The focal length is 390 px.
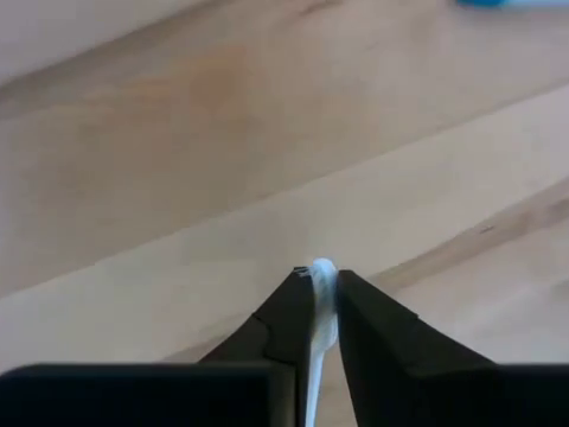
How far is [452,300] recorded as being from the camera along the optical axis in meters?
0.156

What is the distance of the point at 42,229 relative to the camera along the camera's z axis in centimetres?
10.5

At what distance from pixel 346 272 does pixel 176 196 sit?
0.052m

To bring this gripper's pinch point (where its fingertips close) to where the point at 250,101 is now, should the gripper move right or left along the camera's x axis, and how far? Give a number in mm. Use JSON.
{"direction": "left", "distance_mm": 20}

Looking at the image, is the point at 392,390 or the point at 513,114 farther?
the point at 513,114

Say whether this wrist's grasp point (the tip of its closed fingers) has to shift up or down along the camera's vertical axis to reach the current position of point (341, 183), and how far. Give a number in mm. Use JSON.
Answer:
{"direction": "up", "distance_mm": 29}

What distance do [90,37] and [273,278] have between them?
8.5 centimetres

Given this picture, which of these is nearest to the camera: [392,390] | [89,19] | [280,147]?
[392,390]

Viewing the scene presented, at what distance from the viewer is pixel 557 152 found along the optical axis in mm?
134

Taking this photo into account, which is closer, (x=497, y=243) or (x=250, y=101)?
(x=250, y=101)

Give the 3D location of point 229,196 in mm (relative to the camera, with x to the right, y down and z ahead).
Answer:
(-16, -5, 113)

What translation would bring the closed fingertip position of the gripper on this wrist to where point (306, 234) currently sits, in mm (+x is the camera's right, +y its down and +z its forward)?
(-4, -13, 16)

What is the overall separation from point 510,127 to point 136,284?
0.427 ft

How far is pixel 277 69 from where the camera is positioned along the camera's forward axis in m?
0.100

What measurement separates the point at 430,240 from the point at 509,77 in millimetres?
58

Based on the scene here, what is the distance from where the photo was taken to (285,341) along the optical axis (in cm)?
6.5

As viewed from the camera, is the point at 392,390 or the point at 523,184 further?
the point at 523,184

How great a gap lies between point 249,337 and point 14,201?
0.250ft

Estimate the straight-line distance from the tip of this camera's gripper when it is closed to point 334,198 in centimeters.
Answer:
2.8

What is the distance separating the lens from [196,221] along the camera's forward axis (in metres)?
0.114

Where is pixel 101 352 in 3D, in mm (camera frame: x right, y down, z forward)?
(-61, 46, 127)

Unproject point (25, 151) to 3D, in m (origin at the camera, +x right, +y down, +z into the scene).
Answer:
(-0.064, -0.015, 0.095)

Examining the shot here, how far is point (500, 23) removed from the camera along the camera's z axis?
108mm

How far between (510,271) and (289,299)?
117 millimetres

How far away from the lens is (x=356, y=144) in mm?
115

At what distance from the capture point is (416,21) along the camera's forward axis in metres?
0.103

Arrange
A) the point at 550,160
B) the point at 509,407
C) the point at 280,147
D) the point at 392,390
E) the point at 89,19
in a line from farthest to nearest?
the point at 550,160
the point at 280,147
the point at 89,19
the point at 392,390
the point at 509,407
